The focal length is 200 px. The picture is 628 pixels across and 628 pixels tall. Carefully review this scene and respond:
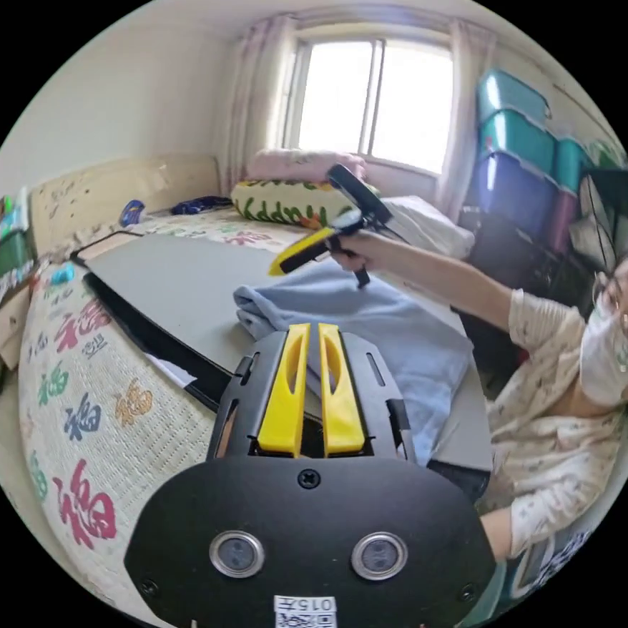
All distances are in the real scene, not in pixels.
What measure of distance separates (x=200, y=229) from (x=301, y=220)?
0.716 m

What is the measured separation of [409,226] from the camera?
0.804 m

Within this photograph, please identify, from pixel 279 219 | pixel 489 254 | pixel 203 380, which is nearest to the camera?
pixel 203 380

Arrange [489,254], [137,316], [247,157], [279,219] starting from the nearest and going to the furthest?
[137,316]
[489,254]
[279,219]
[247,157]

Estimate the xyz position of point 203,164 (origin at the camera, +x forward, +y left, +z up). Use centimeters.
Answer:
(203.9, 150.0, 205.6)

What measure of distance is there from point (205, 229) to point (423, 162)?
212.7 cm

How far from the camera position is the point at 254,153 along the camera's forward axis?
182.1 cm

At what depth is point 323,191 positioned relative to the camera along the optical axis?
127.4 centimetres

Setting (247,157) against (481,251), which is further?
(247,157)

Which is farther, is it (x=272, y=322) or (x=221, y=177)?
(x=221, y=177)

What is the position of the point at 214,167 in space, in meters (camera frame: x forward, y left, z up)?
(2.204, 1.413, 2.092)

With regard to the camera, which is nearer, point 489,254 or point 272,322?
point 272,322

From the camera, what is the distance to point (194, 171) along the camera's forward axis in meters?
1.971

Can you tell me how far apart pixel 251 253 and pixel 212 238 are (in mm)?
375

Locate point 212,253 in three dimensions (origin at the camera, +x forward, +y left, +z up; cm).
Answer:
(76.9, 43.3, 26.0)

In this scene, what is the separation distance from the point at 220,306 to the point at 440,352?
0.504 meters

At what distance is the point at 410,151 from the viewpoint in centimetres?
153.8

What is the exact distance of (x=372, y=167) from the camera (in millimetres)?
1617

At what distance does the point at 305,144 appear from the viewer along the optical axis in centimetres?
201.2

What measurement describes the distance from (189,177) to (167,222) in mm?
1171

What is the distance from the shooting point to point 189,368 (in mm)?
305

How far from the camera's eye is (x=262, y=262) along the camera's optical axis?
0.713 metres

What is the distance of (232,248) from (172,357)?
0.648 meters
